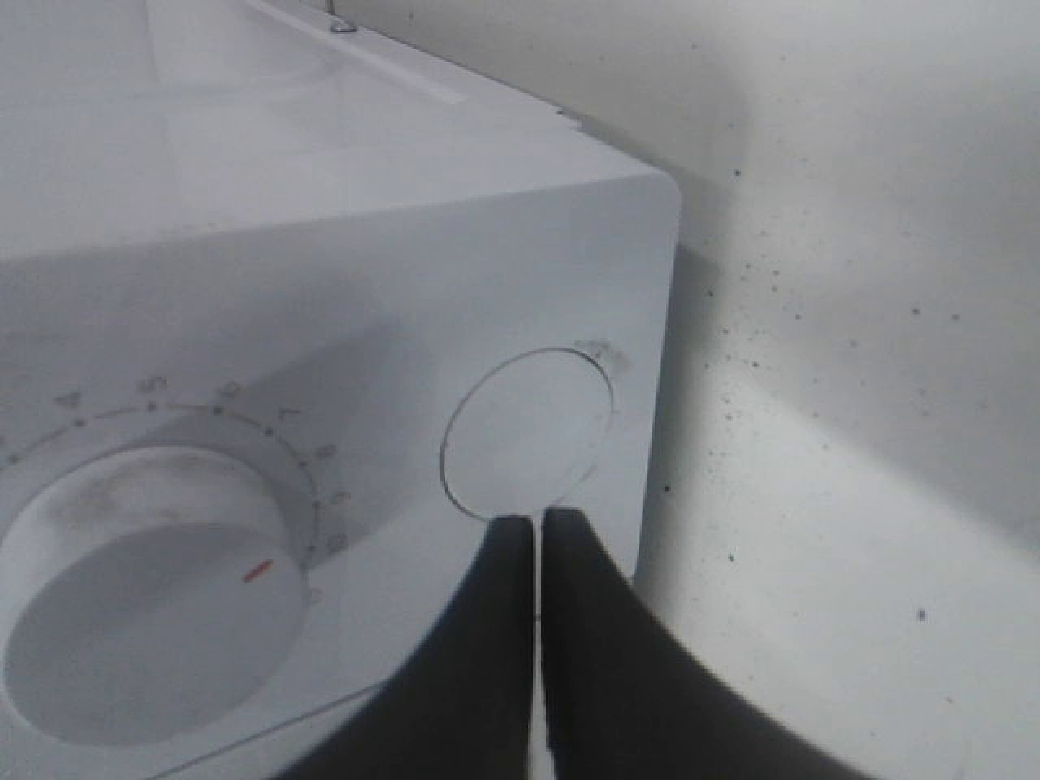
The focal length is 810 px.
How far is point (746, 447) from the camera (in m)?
0.158
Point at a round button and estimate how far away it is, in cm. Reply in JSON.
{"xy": [153, 592], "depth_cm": 9.9}
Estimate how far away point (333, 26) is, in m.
0.239
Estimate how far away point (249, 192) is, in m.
0.117
